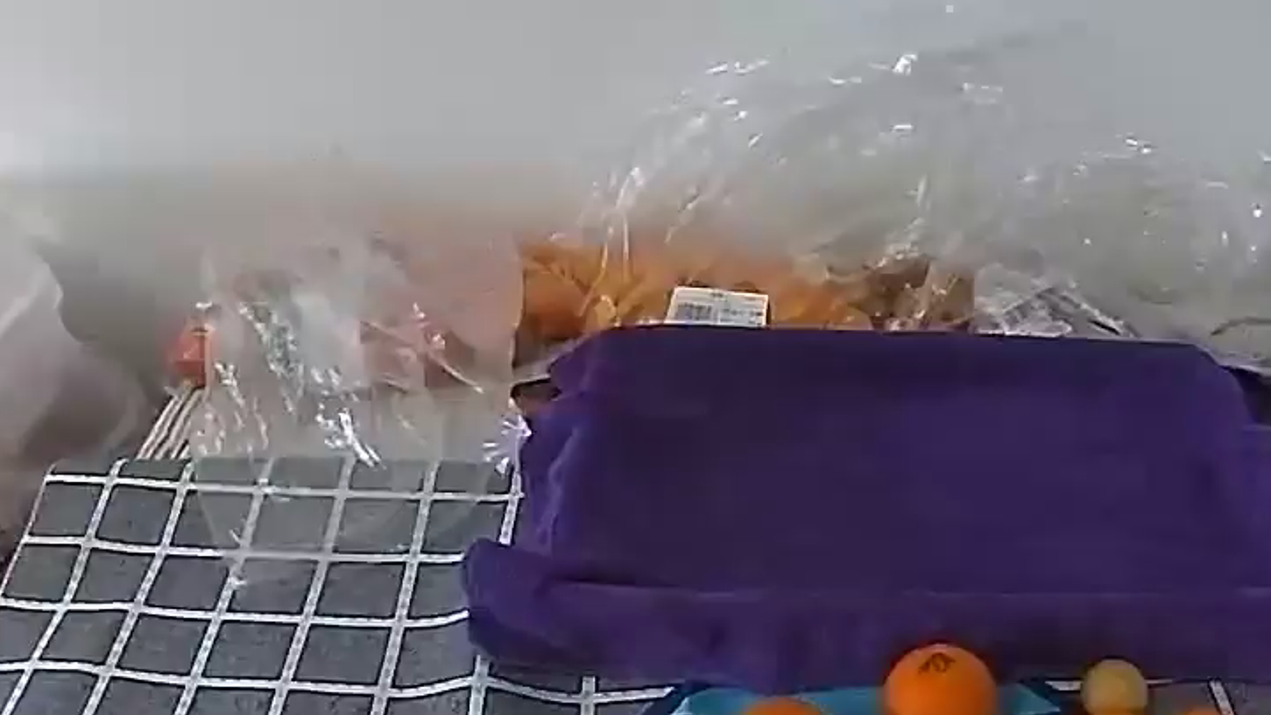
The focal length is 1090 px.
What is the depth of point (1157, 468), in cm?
52.8
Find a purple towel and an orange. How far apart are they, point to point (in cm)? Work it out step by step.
Purple towel: at (772, 511), depth ~ 50.2 cm
Orange: at (940, 694), depth ~ 37.5 cm
Difference across the image ~ 7.9 cm
Depth difference = 50.2 - 37.5 = 12.7 cm
Straight-line distance = sqrt(difference across the image**2 + depth difference**2) = sqrt(7.9**2 + 12.7**2) = 15.0 cm
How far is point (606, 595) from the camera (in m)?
0.405
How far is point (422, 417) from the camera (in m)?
0.524
